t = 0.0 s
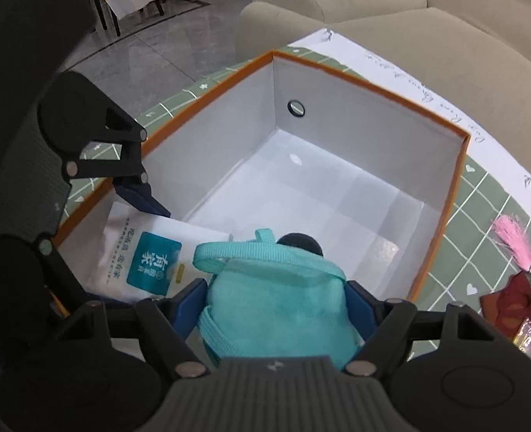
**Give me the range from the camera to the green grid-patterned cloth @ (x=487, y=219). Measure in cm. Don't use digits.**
Twenty-eight centimetres

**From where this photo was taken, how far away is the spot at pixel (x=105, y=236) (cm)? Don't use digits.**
Nineteen centimetres

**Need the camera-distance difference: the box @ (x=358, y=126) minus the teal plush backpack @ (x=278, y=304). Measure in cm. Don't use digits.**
Sixteen centimetres

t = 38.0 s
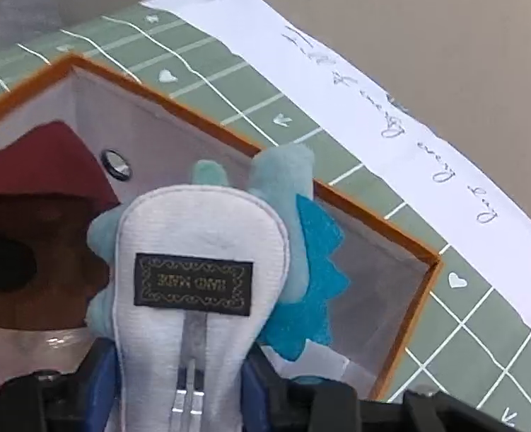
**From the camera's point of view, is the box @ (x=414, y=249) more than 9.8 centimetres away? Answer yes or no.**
Yes

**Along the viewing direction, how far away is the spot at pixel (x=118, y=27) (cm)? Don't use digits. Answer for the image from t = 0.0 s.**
One hundred sixty-three centimetres

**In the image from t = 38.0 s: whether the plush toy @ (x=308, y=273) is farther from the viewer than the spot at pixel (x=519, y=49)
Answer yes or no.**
No

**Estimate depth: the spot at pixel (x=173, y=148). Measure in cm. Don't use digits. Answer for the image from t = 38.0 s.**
Twenty-seven centimetres

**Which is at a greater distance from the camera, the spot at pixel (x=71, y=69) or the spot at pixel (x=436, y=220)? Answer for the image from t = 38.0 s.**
The spot at pixel (x=436, y=220)

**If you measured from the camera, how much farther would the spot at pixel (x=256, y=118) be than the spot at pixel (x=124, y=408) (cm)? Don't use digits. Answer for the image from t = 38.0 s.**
Thirty-one centimetres

